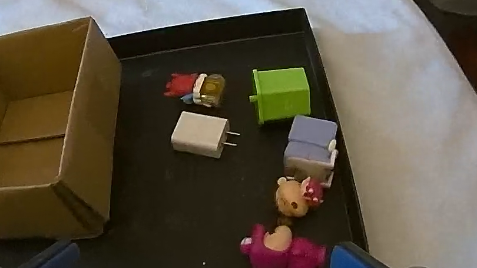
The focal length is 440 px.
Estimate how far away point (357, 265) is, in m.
0.11
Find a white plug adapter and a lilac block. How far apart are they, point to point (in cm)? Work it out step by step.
White plug adapter: pixel (201, 133), depth ≈ 38.8 cm
Lilac block: pixel (313, 137), depth ≈ 34.1 cm
Offset in the image plane ≈ 8.9 cm
Depth offset = 38.8 - 34.1 = 4.7 cm
Total distance = √(offset in the image plane² + depth offset²) = √(8.9² + 4.7²) = 10.1 cm
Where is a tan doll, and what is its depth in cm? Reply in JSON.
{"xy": [298, 195], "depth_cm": 32.6}
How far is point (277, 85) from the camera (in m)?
0.37
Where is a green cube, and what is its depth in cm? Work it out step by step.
Position in the image: (280, 95)
Edge pixels: (249, 97), (310, 94)
Size in pixels = √((310 - 249)² + (97 - 94)²) = 61 px
True size ≈ 5.2 cm
Distance from the camera = focal length × true size / size in pixels = 440 × 5.2 / 61 = 37.5 cm
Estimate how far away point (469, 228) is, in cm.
29.7
